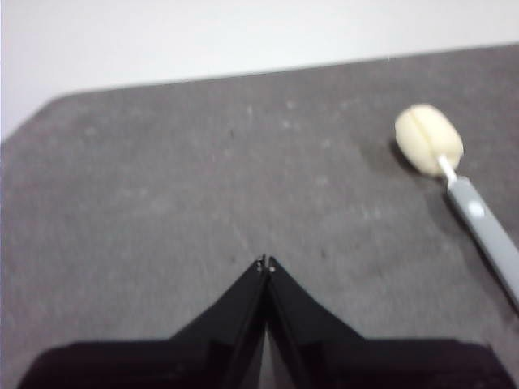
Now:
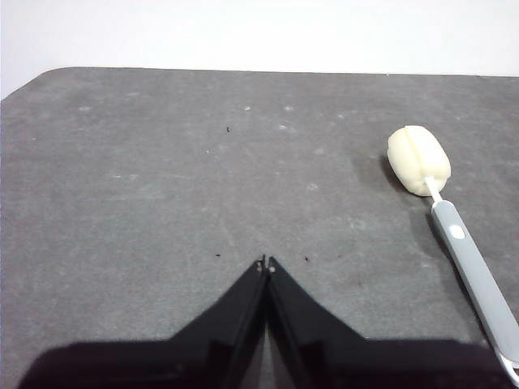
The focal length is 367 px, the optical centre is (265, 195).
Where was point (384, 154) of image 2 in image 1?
[393, 138]
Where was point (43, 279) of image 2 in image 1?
[64, 302]
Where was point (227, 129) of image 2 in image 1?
[231, 133]
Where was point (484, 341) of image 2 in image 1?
[515, 319]
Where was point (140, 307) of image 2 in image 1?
[160, 320]
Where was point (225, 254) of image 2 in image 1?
[239, 258]
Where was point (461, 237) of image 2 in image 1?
[481, 214]
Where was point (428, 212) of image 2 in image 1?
[444, 193]
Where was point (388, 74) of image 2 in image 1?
[389, 58]
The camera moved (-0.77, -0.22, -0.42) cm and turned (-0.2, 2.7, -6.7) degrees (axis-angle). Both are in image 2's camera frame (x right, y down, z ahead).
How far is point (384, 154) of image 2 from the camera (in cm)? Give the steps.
Match in image 1: (393, 138)
Lens distortion: small
Corrected for the turn = (393, 138) rotated by (0.2, -2.7, 6.7) degrees = (380, 152)
Parallax in x = 380 - 384 = -4 px, too small to triangulate
Depth ≈ 45.5 cm
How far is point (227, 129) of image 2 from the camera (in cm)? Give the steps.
Match in image 1: (231, 133)
Lens distortion: small
Corrected for the turn = (231, 133) rotated by (0.2, -2.7, 6.7) degrees = (221, 127)
Parallax in x = 221 - 227 = -6 px, too small to triangulate
Depth ≈ 49.2 cm
